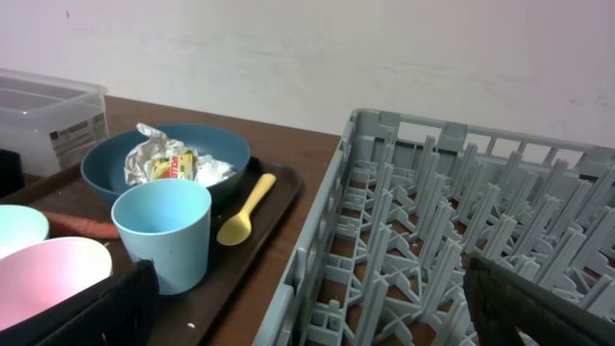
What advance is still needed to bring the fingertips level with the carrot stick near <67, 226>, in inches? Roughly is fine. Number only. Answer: 7
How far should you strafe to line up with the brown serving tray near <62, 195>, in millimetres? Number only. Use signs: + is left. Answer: +304
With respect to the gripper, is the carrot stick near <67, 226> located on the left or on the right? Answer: left
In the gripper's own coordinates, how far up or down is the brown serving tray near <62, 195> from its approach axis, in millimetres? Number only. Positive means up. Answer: -116
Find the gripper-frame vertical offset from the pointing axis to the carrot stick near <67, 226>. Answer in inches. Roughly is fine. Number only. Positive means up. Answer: -4
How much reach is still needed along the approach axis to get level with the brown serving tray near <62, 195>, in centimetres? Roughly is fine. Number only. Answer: 26
